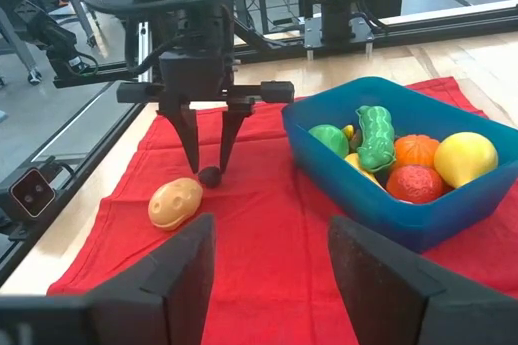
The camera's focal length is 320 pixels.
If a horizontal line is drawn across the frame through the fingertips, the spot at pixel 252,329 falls below it.
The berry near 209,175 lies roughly 261mm from the fingertips.
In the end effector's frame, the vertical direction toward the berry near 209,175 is down.
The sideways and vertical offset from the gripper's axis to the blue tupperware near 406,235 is 109mm right and 67mm down.
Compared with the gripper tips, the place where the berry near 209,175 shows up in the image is higher.
